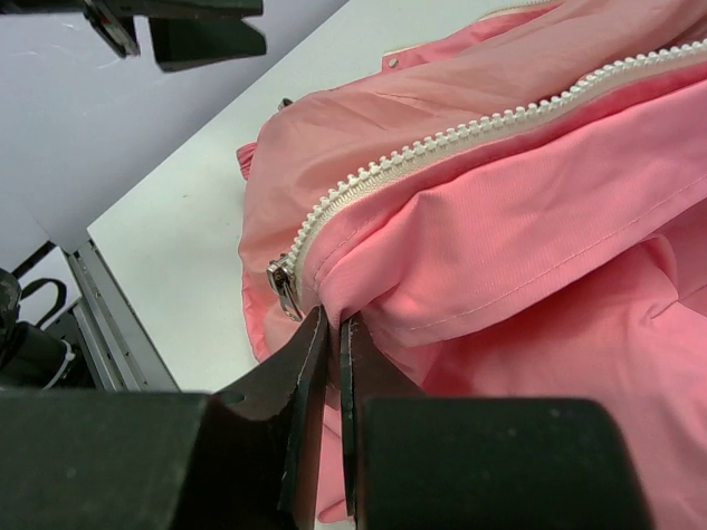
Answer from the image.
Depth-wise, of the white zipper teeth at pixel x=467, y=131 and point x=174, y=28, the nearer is the white zipper teeth at pixel x=467, y=131.
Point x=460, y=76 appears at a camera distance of 31.5 centimetres.
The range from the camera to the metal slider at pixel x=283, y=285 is 15.3 centimetres.
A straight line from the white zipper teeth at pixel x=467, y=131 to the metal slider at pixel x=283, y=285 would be 7.9 centimetres long.
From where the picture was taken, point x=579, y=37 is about 30.4 centimetres away.
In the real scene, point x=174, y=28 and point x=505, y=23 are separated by 29.2 centimetres, point to point.
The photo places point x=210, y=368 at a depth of 36.6 centimetres.
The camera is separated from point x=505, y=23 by 40.6 centimetres.
